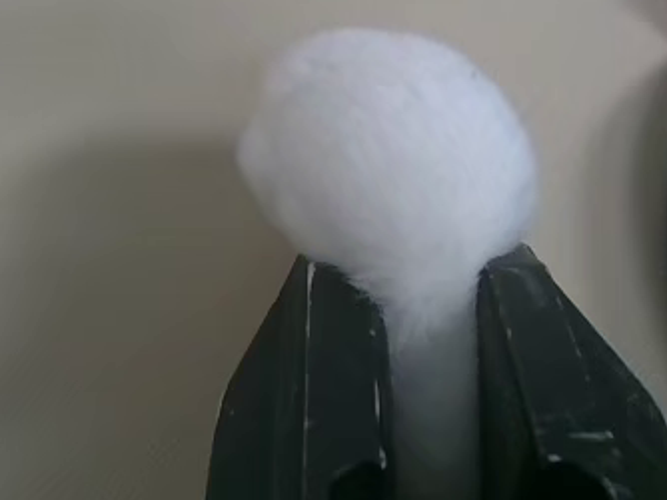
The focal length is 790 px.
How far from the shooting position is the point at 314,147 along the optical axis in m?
0.080

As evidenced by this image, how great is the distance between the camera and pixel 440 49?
0.290 feet

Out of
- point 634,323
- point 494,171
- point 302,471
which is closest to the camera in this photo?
point 302,471

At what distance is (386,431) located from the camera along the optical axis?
0.063 metres

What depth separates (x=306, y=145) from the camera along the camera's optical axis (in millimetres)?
81

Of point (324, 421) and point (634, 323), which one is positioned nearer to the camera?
point (324, 421)

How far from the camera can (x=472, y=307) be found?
0.076m

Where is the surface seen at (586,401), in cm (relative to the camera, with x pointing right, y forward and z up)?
(2.1, 6.5, -1.2)

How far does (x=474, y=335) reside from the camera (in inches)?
2.95

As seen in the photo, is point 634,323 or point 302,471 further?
point 634,323

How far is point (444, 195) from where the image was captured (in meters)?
0.078

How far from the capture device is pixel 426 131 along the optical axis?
3.12 inches

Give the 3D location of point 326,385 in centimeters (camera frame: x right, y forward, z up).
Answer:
(-0.1, 6.5, -1.1)

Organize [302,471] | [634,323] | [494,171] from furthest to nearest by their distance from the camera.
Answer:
[634,323], [494,171], [302,471]

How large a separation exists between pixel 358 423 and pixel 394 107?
3.3cm

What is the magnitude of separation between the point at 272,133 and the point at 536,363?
36 mm

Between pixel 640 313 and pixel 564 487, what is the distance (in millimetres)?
79

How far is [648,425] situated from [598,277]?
71 mm

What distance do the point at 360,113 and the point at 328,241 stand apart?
0.045ft

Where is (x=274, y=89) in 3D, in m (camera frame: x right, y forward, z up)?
(-0.007, 0.087, 0.018)

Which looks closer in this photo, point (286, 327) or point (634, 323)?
point (286, 327)

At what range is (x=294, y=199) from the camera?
8.0 cm
